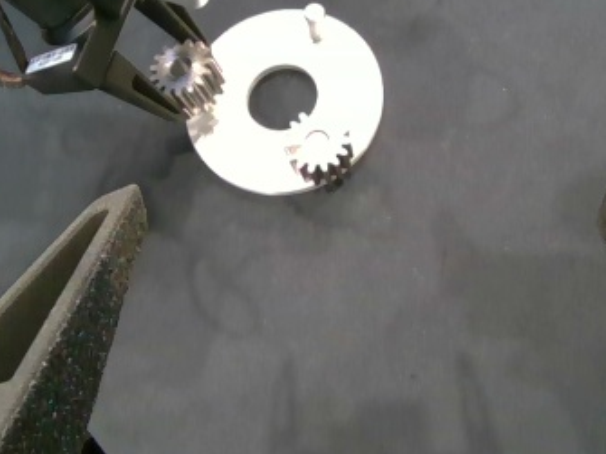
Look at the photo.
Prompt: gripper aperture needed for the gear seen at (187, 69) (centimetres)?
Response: 4.4 cm

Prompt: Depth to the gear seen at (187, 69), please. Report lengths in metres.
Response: 0.376 m

